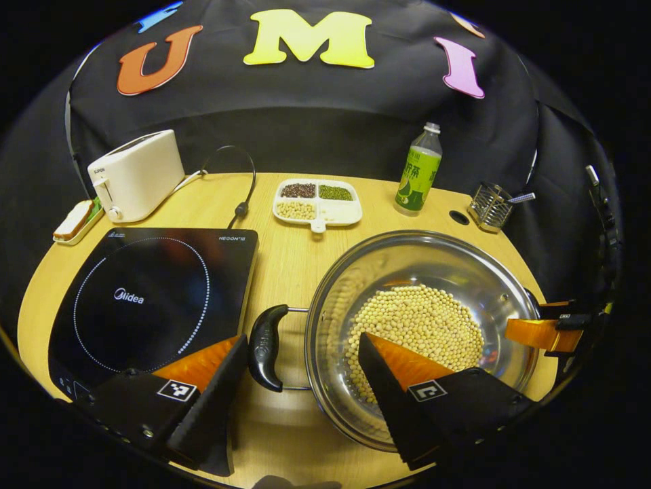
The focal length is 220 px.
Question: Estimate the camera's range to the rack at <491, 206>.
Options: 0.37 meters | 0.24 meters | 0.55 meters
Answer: 0.37 meters

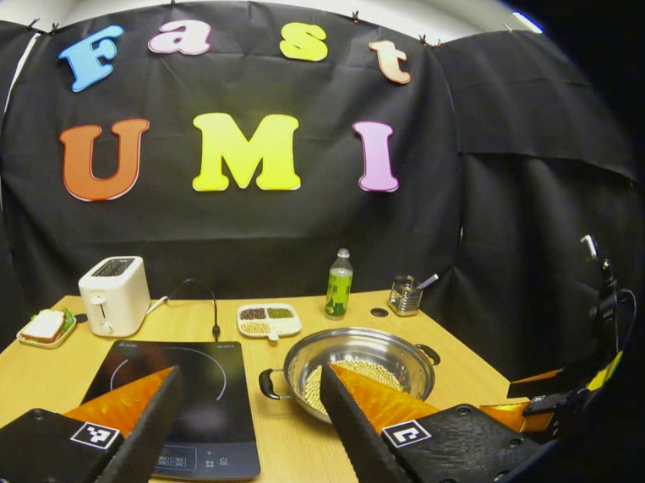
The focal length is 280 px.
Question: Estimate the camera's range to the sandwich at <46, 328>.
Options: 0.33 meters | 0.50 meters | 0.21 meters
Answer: 0.33 meters

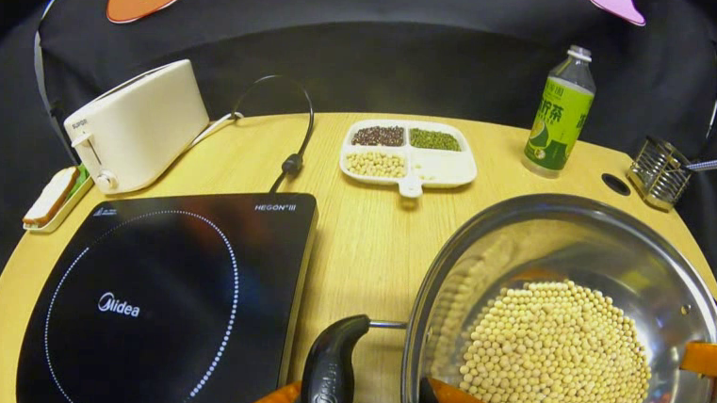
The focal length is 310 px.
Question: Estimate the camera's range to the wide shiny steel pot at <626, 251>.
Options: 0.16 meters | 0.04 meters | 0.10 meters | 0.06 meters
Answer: 0.16 meters

